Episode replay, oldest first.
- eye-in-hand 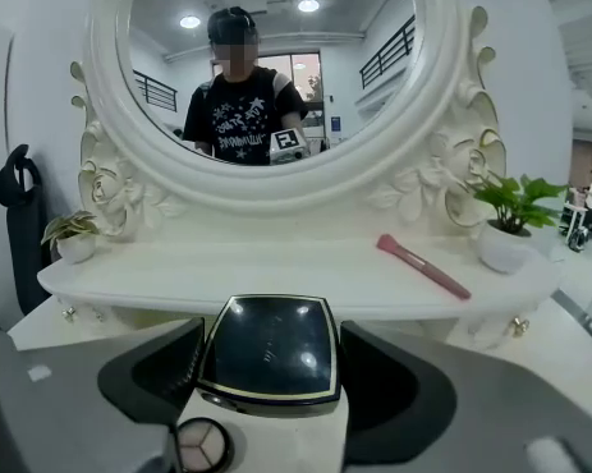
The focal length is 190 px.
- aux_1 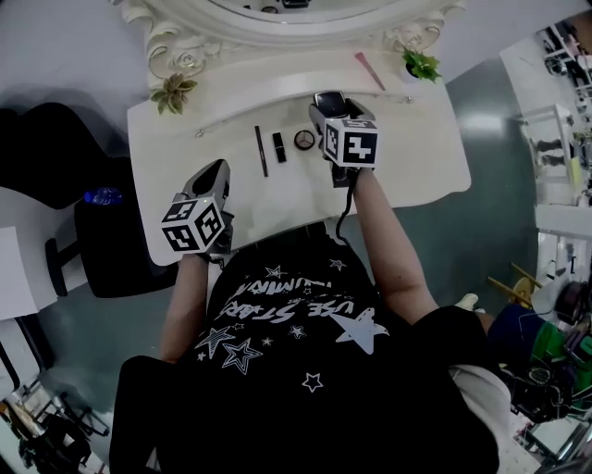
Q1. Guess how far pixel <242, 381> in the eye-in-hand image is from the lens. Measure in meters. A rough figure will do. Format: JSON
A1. {"result_m": 0.08}

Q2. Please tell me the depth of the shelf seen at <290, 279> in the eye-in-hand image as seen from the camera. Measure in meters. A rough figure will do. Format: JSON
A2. {"result_m": 0.18}

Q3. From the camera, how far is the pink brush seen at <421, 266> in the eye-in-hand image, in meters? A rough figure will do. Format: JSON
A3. {"result_m": 0.17}

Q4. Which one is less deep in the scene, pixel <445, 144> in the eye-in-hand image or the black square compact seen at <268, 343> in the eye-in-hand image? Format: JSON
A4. {"result": "black square compact seen at <268, 343> in the eye-in-hand image"}

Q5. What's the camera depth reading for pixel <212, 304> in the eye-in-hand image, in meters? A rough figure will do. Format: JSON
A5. {"result_m": 0.15}

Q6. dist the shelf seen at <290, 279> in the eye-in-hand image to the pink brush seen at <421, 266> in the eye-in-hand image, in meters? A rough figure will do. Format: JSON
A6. {"result_m": 0.13}

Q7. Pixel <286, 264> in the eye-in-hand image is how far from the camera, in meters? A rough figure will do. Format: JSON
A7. {"result_m": 0.20}

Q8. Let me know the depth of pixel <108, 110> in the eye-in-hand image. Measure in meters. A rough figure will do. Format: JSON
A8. {"result_m": 0.15}

